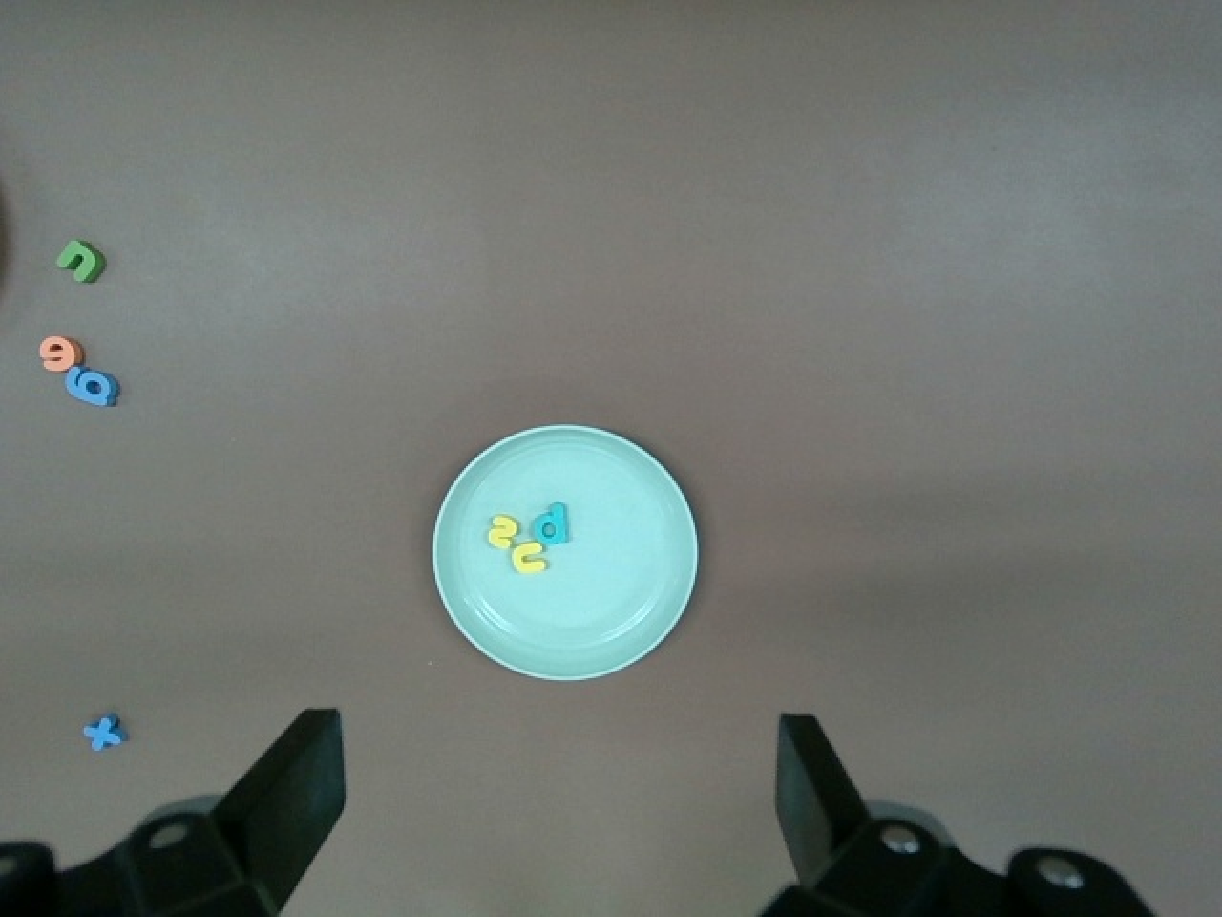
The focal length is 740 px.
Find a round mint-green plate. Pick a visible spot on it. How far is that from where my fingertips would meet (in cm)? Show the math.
Where the fingertips would meet: at (567, 730), depth ≈ 16.4 cm
Round mint-green plate: at (613, 591), depth ≈ 58.0 cm
Ahead = object depth − fingertip depth = 58.0 − 16.4 = 41.6 cm
Right of the fingertips ≈ 0.9 cm
Down from the fingertips ≈ 4.2 cm
Distance = √(ahead² + right² + down²) = √(41.6² + 0.9² + 4.2²) = 41.8 cm
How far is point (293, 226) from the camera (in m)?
0.54
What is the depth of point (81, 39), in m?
0.52
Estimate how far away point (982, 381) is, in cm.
56.2
